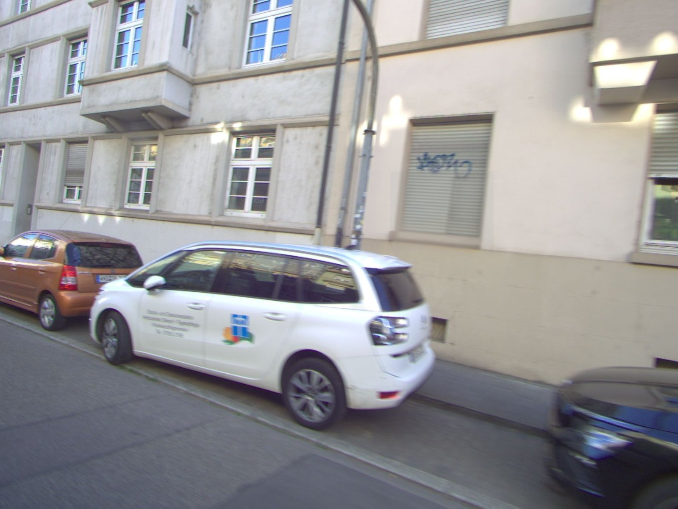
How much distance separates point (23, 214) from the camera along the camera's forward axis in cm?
1433

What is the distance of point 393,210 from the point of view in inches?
296

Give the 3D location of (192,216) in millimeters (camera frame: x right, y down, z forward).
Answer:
(-3570, -874, 10014)

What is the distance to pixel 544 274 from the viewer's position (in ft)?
20.8

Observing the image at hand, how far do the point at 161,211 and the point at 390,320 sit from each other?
8612mm

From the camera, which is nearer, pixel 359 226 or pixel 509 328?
pixel 509 328

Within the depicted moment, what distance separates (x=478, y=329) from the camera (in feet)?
21.9

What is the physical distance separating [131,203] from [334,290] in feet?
32.1

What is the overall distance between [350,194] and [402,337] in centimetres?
456

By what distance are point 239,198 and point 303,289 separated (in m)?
8.00

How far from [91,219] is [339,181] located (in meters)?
8.25

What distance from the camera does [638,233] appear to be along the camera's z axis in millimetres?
5878

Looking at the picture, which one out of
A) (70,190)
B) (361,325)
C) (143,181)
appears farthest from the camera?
(70,190)

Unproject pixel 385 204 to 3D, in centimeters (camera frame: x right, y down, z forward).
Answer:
(84, -87, 765)

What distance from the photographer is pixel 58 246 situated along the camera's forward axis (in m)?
6.34

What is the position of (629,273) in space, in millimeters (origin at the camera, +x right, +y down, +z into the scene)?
(3944, 254, 5862)

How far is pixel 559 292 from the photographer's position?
6229 mm

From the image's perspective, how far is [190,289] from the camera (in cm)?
463

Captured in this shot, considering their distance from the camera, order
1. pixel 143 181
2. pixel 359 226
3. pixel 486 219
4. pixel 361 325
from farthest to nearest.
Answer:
pixel 143 181 → pixel 359 226 → pixel 486 219 → pixel 361 325

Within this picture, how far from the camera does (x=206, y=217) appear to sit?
9757 millimetres

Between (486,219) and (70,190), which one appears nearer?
(486,219)

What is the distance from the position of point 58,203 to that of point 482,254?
12.9 meters

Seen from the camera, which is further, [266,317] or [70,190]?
[70,190]
